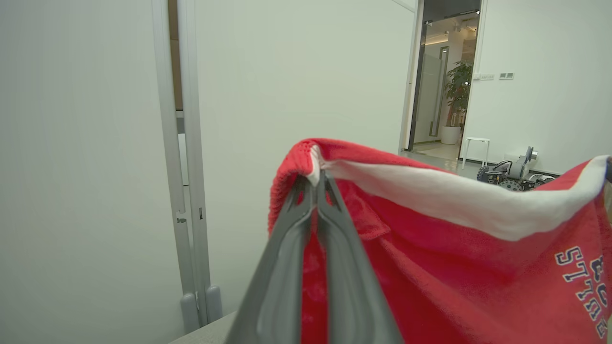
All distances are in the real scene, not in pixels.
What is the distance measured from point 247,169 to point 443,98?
4970 millimetres

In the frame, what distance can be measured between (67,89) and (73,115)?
53 mm

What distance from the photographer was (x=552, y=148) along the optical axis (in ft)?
9.33

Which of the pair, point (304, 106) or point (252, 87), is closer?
point (252, 87)

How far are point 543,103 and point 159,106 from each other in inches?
164.54

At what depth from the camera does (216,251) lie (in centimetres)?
69.6

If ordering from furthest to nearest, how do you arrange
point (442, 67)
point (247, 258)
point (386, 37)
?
point (442, 67) → point (386, 37) → point (247, 258)

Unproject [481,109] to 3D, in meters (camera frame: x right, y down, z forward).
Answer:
(2.661, -0.831, 3.479)

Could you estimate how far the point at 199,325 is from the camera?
2.309 feet

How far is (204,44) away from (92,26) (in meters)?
0.22

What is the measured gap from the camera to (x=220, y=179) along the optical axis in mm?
660

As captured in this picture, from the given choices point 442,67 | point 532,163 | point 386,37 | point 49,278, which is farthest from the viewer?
point 442,67

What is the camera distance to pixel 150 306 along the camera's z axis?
61.6 centimetres

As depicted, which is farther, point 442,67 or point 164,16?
point 442,67

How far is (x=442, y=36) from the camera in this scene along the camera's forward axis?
13.622 ft

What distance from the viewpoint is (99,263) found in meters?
0.53

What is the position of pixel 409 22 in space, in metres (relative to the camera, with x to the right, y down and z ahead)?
(0.471, -0.649, 1.050)

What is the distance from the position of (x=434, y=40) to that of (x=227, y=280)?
16.898ft

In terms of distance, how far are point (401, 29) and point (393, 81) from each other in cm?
22.6

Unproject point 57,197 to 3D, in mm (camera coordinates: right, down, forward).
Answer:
(-518, 69, 461)

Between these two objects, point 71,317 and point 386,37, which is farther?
point 386,37

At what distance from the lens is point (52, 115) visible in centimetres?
43.4

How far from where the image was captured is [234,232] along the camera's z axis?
718 mm
